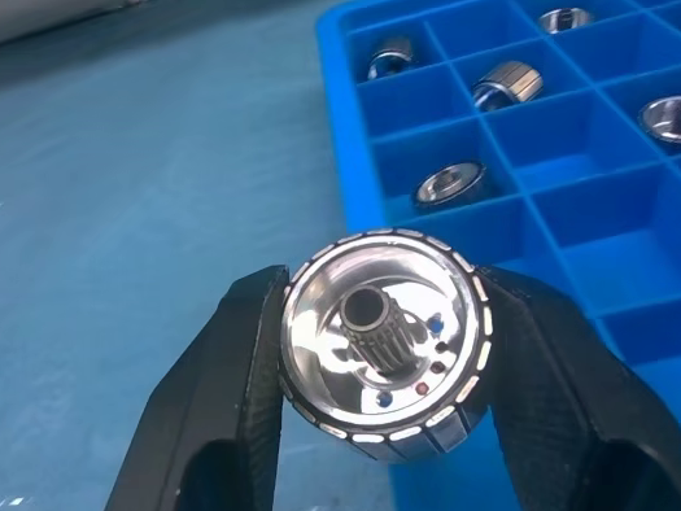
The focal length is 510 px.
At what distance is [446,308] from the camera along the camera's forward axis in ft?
0.297

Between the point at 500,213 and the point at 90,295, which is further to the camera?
the point at 90,295

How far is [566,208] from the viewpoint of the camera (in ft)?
0.612

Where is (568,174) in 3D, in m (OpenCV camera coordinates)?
(0.103, -0.037, 0.227)

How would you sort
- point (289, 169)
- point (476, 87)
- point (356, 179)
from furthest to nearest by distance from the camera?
point (289, 169)
point (476, 87)
point (356, 179)

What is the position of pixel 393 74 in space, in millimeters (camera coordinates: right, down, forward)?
(28, -95, 262)

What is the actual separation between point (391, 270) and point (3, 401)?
0.214m

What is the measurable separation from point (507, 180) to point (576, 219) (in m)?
0.029

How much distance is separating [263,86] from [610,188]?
263 mm

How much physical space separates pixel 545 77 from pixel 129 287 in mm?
235

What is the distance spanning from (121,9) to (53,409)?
55.3cm

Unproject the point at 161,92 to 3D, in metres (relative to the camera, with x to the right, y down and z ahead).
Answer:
(-0.147, -0.134, 0.405)

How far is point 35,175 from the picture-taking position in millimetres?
361

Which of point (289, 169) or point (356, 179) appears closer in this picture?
point (356, 179)

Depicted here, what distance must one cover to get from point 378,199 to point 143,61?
389mm

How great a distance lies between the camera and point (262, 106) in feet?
1.142

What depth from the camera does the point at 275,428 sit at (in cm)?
8.4

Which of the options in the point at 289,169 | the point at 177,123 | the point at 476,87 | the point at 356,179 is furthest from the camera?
the point at 177,123

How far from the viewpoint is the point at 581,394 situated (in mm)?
64

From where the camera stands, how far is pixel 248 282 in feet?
0.312

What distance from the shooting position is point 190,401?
6.7cm

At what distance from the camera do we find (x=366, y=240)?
0.100 metres
